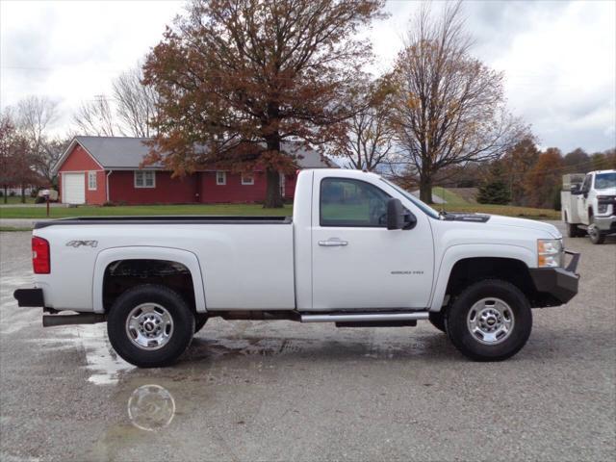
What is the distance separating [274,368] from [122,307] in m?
1.66

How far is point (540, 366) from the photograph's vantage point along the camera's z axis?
636 cm

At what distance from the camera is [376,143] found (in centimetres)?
3716

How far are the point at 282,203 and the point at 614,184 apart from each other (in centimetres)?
2259

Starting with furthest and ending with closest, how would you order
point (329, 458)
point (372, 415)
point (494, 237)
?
point (494, 237)
point (372, 415)
point (329, 458)

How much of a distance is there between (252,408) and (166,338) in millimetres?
1559

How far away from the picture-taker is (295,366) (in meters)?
6.52

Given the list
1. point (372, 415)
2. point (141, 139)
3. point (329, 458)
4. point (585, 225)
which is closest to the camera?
point (329, 458)

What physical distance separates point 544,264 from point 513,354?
99 centimetres

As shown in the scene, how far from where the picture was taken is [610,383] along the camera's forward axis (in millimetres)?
5754

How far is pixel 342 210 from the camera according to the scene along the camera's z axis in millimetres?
6531

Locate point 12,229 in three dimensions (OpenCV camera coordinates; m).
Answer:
(-11.06, -0.05, 23.48)

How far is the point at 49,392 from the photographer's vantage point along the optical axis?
5719 mm

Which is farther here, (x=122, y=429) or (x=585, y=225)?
(x=585, y=225)

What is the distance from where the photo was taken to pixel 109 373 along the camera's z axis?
6.30m

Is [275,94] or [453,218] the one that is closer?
[453,218]

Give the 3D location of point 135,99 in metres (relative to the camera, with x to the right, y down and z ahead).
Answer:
(-18.87, -14.35, 68.62)

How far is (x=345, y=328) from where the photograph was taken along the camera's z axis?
8297mm

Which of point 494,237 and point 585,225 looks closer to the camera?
point 494,237

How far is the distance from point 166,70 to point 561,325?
2651 cm

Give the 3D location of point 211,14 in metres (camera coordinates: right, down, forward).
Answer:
(-4.99, -11.14, 32.41)

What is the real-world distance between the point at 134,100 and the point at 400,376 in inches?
2662

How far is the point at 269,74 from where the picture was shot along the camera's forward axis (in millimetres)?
30625
